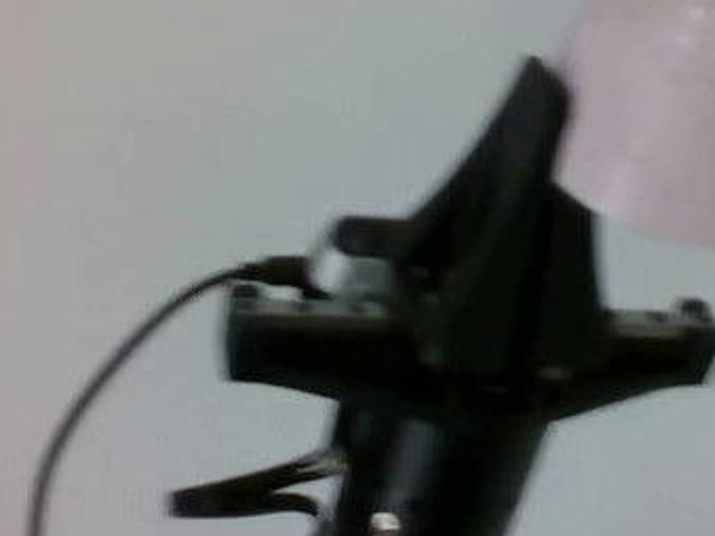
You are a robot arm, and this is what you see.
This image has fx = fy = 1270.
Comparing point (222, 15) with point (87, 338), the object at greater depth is point (87, 338).
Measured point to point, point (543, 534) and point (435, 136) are 307 millimetres apart.
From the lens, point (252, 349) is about 357 millimetres away.
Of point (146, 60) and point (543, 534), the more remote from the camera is point (543, 534).
